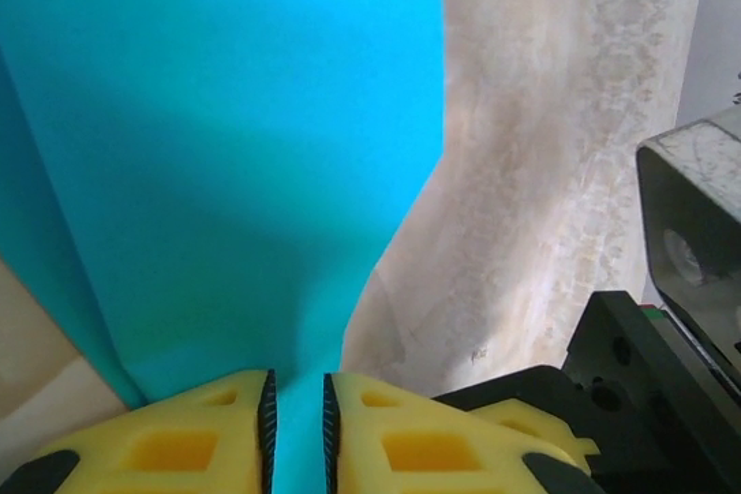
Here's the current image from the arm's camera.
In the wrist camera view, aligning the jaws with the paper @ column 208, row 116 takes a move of 1.3 centimeters left and 5.0 centimeters up.
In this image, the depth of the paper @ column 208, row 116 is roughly 7.3 centimeters.
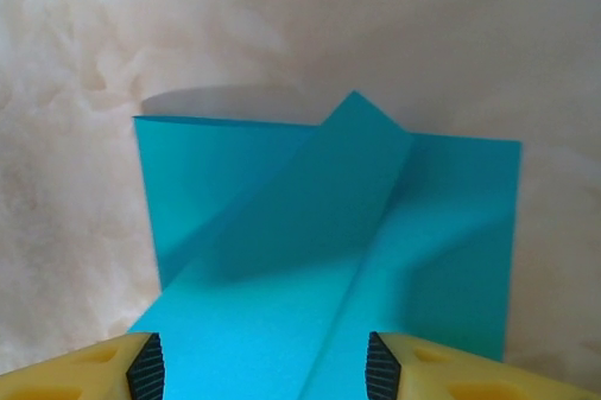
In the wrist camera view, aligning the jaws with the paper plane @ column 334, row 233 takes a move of 1.4 centimeters right and 1.9 centimeters up.
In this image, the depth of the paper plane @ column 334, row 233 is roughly 9.8 centimeters.
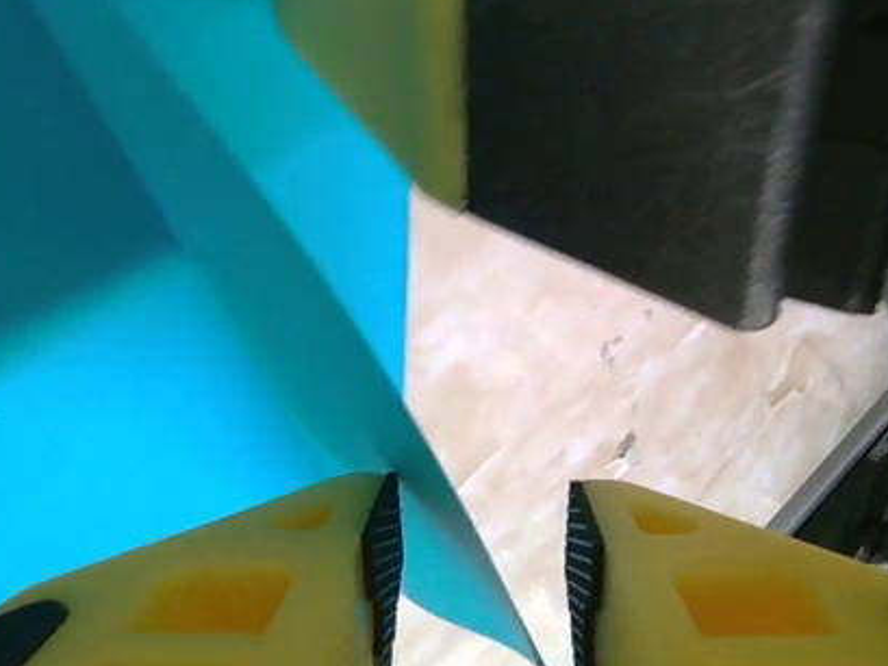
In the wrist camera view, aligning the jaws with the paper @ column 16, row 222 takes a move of 5.5 centimeters left and 2.6 centimeters up.
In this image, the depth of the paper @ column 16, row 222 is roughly 10.0 centimeters.
